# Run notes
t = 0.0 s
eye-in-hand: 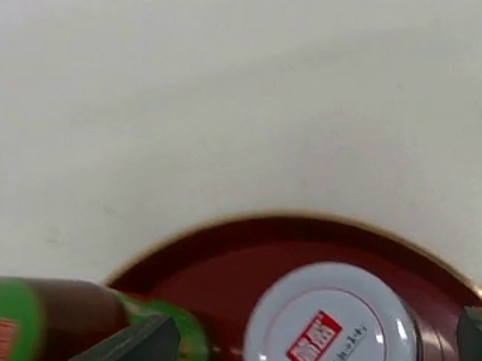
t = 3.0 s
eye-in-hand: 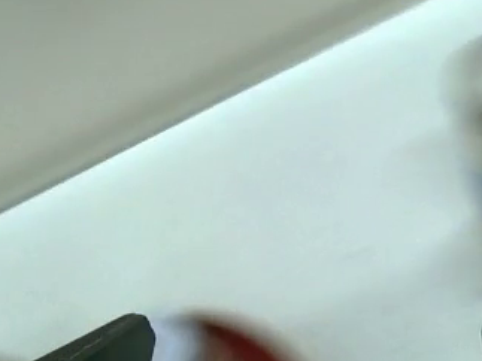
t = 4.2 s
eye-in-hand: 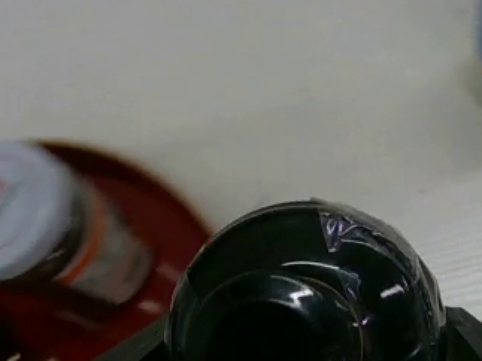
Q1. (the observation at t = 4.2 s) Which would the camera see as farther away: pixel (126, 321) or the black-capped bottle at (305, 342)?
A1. pixel (126, 321)

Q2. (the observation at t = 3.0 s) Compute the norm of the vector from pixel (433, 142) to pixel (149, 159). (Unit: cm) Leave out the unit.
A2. 28.6

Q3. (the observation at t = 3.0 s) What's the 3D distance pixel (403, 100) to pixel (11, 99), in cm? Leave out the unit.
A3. 37.5

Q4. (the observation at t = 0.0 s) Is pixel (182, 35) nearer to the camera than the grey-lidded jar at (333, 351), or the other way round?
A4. grey-lidded jar at (333, 351)

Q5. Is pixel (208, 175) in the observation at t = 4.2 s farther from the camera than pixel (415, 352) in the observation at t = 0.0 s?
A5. yes

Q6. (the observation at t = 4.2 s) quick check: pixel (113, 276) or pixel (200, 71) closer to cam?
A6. pixel (113, 276)

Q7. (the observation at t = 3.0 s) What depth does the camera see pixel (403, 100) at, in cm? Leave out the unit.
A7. 51.2

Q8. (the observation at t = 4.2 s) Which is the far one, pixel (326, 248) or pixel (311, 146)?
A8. pixel (311, 146)

